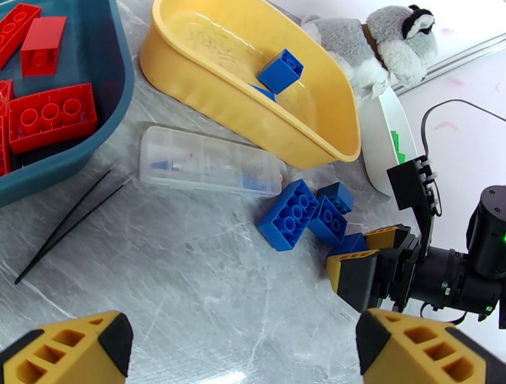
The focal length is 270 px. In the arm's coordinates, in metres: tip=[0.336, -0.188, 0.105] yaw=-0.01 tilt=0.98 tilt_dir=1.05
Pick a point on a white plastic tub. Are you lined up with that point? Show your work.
White plastic tub: pixel (382, 115)
Where the gripper would land if lowered straight down: (163, 306)
Error right in the image ≈ 0.287 m
Error up in the image ≈ 0.257 m
Image right, in the arm's axes = (cos(yaw), sin(yaw)) = (cos(-0.01), sin(-0.01)) = (1.000, -0.010)
Image up, in the arm's axes = (-sin(yaw), cos(yaw)) = (0.010, 1.000)
Move = error right * image right + error up * image up = 0.287 * (1.000, -0.010) + 0.257 * (0.010, 1.000) = (0.290, 0.254) m
New position = tip + move = (0.336, -0.188) + (0.290, 0.254) = (0.626, 0.066) m
Length of the move = sqrt(0.290^2 + 0.254^2) = 0.386 m
Lined up (within 0.02 m)? 0.386 >= 0.02, so no
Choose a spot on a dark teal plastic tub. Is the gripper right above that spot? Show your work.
Dark teal plastic tub: pixel (93, 52)
Where the gripper would land if lowered straight down: (163, 306)
Error right in the image ≈ -0.090 m
Error up in the image ≈ 0.163 m
Image right, in the arm's axes = (cos(yaw), sin(yaw)) = (cos(-0.01), sin(-0.01)) = (1.000, -0.010)
Image up, in the arm's axes = (-sin(yaw), cos(yaw)) = (0.010, 1.000)
Move = error right * image right + error up * image up = -0.090 * (1.000, -0.010) + 0.163 * (0.010, 1.000) = (-0.088, 0.164) m
New position = tip + move = (0.336, -0.188) + (-0.088, 0.164) = (0.248, -0.024) m
Length of the move = sqrt((-0.088)^2 + 0.164^2) = 0.186 m
Lined up (within 0.02 m)? 0.186 >= 0.02, so no
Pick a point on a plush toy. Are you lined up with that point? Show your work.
Plush toy: pixel (394, 43)
Where the gripper would land if lowered straight down: (163, 306)
Error right in the image ≈ 0.187 m
Error up in the image ≈ 0.279 m
Image right, in the arm's axes = (cos(yaw), sin(yaw)) = (cos(-0.01), sin(-0.01)) = (1.000, -0.010)
Image up, in the arm's axes = (-sin(yaw), cos(yaw)) = (0.010, 1.000)
Move = error right * image right + error up * image up = 0.187 * (1.000, -0.010) + 0.279 * (0.010, 1.000) = (0.190, 0.277) m
New position = tip + move = (0.336, -0.188) + (0.190, 0.277) = (0.526, 0.089) m
Length of the move = sqrt(0.190^2 + 0.277^2) = 0.336 m
Lined up (within 0.02 m)? 0.336 >= 0.02, so no
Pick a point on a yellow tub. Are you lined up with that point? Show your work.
Yellow tub: pixel (209, 32)
Where the gripper would land if lowered straight down: (163, 306)
Error right in the image ≈ 0.013 m
Error up in the image ≈ 0.279 m
Image right, in the arm's axes = (cos(yaw), sin(yaw)) = (cos(-0.01), sin(-0.01)) = (1.000, -0.010)
Image up, in the arm's axes = (-sin(yaw), cos(yaw)) = (0.010, 1.000)
Move = error right * image right + error up * image up = 0.013 * (1.000, -0.010) + 0.279 * (0.010, 1.000) = (0.016, 0.279) m
New position = tip + move = (0.336, -0.188) + (0.016, 0.279) = (0.352, 0.091) m
Length of the move = sqrt(0.016^2 + 0.279^2) = 0.279 m
Lined up (within 0.02 m)? 0.279 >= 0.02, so no
